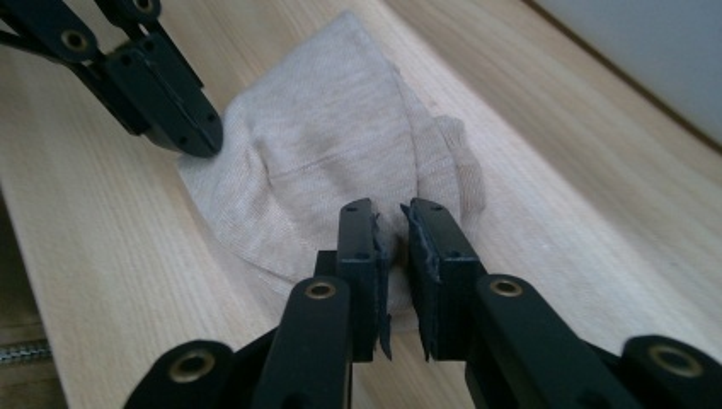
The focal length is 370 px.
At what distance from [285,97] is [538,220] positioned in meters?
0.09

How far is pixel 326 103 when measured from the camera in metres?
0.11

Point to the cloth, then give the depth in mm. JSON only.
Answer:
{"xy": [331, 154], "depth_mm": 100}

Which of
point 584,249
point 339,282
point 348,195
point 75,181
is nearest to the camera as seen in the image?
point 339,282

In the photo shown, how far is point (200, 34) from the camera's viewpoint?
167 millimetres

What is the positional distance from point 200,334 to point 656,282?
0.14 meters

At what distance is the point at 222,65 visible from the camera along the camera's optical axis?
16.0cm

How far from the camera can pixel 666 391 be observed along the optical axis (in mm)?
46

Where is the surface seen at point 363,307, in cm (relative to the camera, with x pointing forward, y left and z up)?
(6.8, -0.1, -1.9)

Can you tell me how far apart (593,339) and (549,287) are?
1.9cm

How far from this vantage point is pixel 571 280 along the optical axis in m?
0.12

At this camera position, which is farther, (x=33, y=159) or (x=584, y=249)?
(x=33, y=159)

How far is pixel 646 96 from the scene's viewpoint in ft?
0.44

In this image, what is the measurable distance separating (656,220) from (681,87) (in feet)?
0.14

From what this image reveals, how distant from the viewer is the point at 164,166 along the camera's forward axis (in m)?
0.14

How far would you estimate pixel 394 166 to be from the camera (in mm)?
96

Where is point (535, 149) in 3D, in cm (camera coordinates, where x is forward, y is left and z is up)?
(13.2, -6.3, 2.0)

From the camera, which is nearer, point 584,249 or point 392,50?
point 584,249
